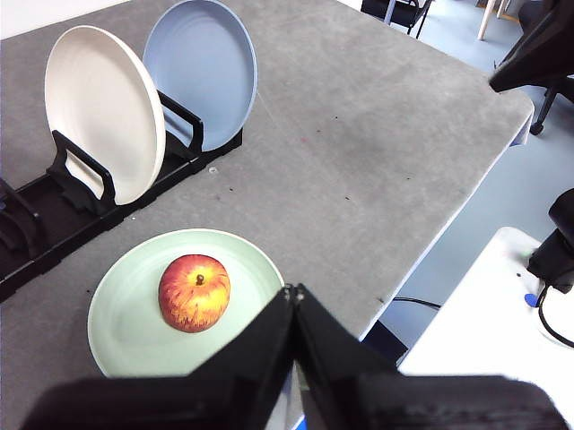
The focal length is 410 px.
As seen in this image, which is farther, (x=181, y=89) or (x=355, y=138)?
(x=355, y=138)

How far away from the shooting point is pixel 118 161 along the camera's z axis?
1.624 ft

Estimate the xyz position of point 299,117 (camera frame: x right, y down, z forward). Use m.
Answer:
(0.009, -0.163, 0.678)

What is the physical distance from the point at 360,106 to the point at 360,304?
0.39 metres

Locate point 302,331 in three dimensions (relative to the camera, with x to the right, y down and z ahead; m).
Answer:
(0.002, 0.029, 0.101)

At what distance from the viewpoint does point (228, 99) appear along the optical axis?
0.54m

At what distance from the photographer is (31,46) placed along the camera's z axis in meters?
0.71

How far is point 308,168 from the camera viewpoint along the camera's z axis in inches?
23.84

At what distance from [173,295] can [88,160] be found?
19.6 cm

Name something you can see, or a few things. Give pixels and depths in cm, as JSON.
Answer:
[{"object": "apple", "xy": [195, 292], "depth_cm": 39.2}, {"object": "green plate", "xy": [135, 313], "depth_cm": 43.3}]

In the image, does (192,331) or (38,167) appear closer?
(192,331)

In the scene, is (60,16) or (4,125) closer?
(4,125)

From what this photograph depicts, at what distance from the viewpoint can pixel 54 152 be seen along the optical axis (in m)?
0.56

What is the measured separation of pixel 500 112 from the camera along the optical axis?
0.76 m

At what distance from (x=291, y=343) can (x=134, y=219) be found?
0.45 meters

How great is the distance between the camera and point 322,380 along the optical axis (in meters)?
0.08

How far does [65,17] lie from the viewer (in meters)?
0.77

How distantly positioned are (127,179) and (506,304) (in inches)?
19.05
